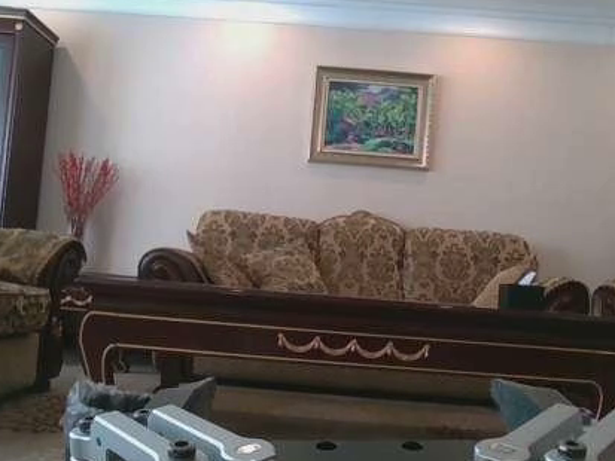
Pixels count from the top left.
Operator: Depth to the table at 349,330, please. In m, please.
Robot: Estimated at 1.76 meters.
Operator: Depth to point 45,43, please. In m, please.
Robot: Estimated at 3.97 meters.
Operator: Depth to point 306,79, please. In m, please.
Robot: Estimated at 4.01 meters.
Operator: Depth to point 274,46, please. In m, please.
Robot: Estimated at 4.05 meters.
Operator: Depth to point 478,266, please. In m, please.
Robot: Estimated at 3.49 meters.
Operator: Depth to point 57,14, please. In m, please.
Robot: Estimated at 4.14 meters.
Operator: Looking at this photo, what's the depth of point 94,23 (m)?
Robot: It's roughly 4.12 meters from the lens.
